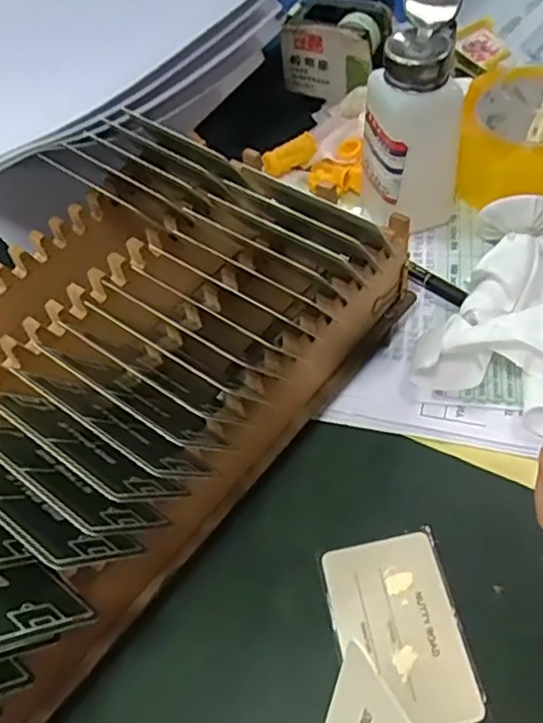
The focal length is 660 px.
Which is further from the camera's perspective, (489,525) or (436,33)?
(436,33)

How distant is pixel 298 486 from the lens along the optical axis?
13.69 inches

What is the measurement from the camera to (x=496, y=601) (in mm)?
304

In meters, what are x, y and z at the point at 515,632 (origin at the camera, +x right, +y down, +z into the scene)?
(0.110, 0.123, 0.295)

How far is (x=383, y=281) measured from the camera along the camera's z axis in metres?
0.364

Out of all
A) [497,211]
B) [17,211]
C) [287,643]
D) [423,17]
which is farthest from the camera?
[17,211]

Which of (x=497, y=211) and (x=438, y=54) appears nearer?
(x=438, y=54)

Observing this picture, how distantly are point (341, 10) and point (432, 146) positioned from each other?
160mm

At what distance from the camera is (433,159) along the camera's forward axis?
0.426 meters

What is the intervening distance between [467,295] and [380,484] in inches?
5.46

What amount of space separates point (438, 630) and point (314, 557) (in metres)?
0.066

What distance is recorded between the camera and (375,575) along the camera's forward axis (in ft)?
1.040

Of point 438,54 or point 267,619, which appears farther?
point 438,54

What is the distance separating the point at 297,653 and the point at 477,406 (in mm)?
162

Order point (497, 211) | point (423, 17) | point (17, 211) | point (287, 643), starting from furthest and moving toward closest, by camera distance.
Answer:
point (17, 211)
point (497, 211)
point (423, 17)
point (287, 643)

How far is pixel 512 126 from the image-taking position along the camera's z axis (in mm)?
487

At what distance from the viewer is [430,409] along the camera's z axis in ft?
1.205

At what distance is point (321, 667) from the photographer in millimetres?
296

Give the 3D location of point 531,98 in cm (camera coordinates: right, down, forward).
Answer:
(19.3, -19.5, 47.0)

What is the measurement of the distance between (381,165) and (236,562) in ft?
0.846

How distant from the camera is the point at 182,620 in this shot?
31.0 centimetres

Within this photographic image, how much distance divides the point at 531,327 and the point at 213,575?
0.706 feet

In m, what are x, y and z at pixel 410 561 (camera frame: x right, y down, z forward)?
(0.068, 0.097, 0.318)
